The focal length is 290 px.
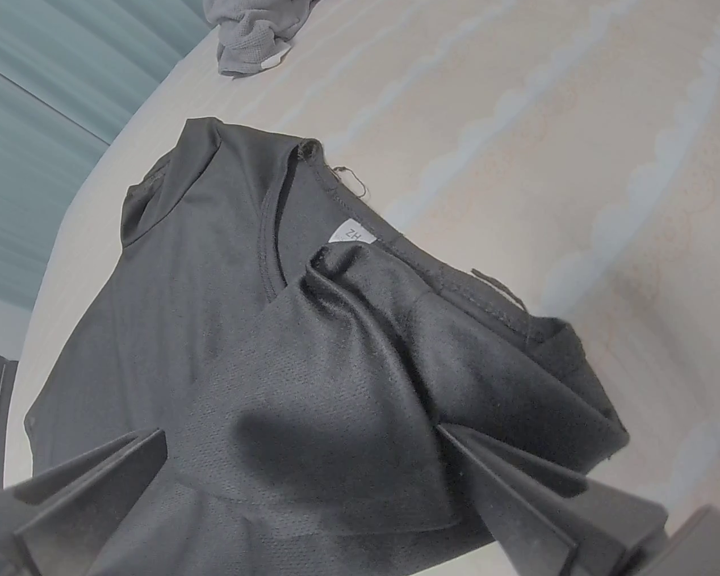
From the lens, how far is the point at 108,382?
195mm

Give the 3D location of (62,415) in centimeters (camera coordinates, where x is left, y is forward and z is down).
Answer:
(35.3, 22.4, 16.3)

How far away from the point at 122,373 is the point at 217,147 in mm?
227

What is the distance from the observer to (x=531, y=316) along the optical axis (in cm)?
10.1

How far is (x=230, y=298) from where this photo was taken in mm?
163

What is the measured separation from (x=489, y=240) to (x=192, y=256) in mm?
197

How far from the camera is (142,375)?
17.4 cm

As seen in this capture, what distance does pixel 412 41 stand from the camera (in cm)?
18.9

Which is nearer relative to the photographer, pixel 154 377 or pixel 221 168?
pixel 154 377

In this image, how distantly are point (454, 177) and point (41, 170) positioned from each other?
1959 mm

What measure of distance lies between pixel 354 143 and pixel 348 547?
201mm

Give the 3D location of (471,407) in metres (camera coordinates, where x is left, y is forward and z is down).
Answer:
(-0.038, 0.094, 0.039)

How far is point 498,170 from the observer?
0.417 ft

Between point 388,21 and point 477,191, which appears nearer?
point 477,191

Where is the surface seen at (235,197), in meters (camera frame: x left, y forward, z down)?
(0.089, 0.198, -0.067)

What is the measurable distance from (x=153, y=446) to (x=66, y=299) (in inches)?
21.87

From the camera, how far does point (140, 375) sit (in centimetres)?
17.6

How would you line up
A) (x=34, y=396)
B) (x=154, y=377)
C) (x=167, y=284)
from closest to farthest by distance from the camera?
(x=154, y=377) < (x=167, y=284) < (x=34, y=396)

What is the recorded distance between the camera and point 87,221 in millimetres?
498

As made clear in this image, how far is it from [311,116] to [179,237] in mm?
149

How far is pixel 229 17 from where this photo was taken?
25.1 cm

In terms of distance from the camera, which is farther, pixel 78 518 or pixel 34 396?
pixel 34 396

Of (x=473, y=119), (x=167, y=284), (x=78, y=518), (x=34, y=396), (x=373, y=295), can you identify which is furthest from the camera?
(x=34, y=396)
